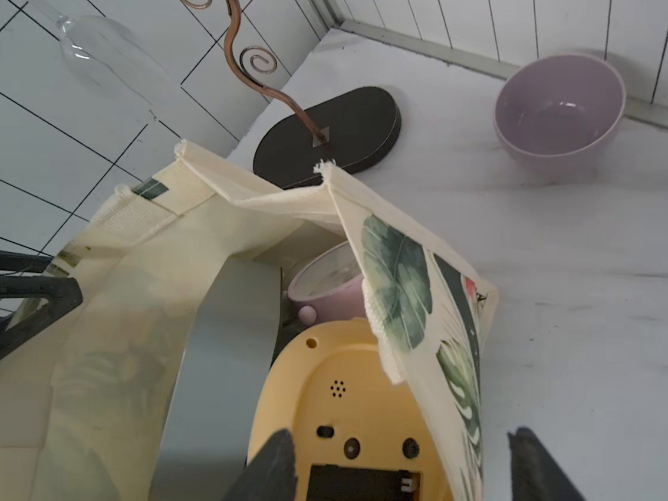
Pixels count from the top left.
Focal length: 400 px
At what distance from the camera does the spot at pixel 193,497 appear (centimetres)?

21.2 cm

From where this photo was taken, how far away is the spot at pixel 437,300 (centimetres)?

19.5 cm

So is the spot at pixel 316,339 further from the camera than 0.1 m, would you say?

yes

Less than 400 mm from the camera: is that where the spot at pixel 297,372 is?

yes

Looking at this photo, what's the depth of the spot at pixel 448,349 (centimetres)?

17.7 cm

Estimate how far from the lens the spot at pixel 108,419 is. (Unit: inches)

11.5 in

